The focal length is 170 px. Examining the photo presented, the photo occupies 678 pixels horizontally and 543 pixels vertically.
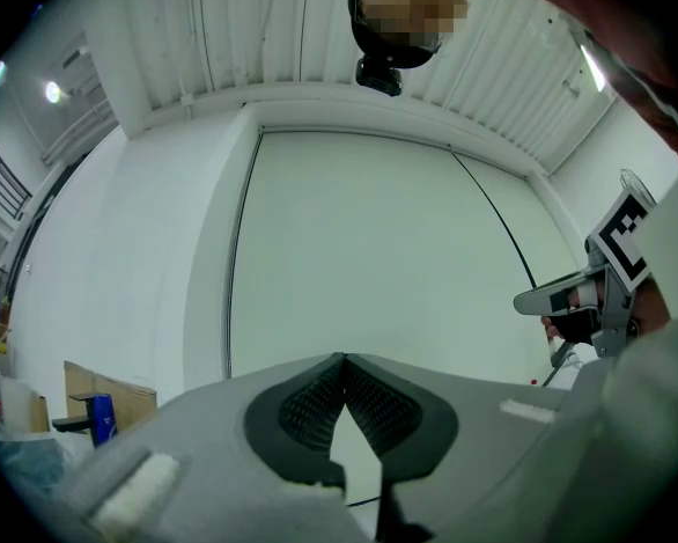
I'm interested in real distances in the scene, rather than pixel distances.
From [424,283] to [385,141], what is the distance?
1.16 m

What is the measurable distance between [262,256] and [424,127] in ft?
5.51

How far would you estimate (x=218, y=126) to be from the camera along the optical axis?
28.95 inches

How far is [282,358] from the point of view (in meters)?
0.51

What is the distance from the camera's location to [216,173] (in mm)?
534

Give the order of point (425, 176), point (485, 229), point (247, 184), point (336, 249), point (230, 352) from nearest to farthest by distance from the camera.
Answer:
1. point (230, 352)
2. point (336, 249)
3. point (247, 184)
4. point (485, 229)
5. point (425, 176)

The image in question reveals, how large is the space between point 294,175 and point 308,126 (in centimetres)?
63.8

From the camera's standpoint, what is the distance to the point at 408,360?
55.5 cm

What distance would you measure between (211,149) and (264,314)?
81.8 cm

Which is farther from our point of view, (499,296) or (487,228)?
(487,228)

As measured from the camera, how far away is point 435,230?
0.81m

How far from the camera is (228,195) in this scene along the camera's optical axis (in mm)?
609

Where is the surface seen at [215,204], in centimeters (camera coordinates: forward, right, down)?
(51.5, -43.2, -23.5)

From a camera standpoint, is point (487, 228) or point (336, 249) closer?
point (336, 249)

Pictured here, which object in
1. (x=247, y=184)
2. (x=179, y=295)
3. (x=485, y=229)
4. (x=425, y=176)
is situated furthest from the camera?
(x=425, y=176)

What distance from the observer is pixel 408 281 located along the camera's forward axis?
67.7cm

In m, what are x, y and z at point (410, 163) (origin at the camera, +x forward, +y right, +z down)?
(1.054, 0.496, -0.754)

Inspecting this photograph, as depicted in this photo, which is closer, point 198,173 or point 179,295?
point 179,295

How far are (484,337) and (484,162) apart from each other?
1970mm

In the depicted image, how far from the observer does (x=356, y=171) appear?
0.92 meters

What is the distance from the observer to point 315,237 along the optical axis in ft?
2.31

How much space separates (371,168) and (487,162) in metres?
1.68

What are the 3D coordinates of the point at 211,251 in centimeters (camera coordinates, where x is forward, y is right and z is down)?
(48.5, -40.9, -6.2)
